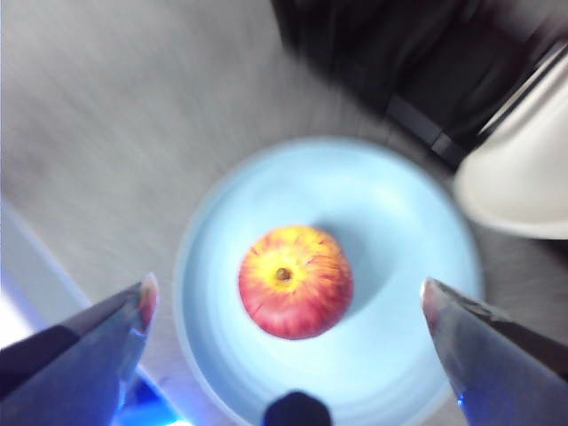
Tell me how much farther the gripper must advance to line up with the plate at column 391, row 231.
143 millimetres.
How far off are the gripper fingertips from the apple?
89 millimetres.
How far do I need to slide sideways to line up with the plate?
Right 72 millimetres.
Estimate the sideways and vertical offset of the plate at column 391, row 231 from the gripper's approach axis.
Right 72 millimetres / down 42 millimetres.
